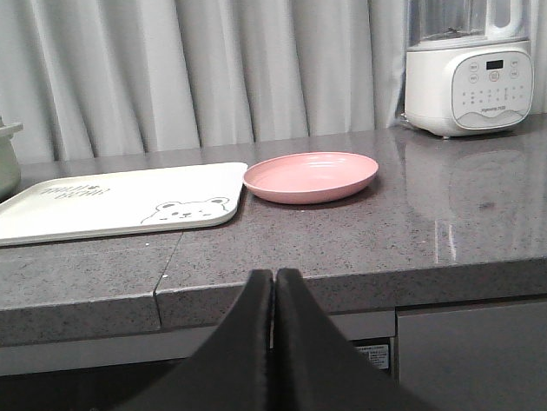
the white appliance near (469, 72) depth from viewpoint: 0.751 m
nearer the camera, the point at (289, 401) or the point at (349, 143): the point at (289, 401)
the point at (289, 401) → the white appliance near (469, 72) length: 0.802 m
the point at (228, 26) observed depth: 0.913 m
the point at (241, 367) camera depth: 0.072 m
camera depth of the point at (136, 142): 1.013 m
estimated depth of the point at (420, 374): 0.457 m
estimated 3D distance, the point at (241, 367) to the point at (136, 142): 1.009 m
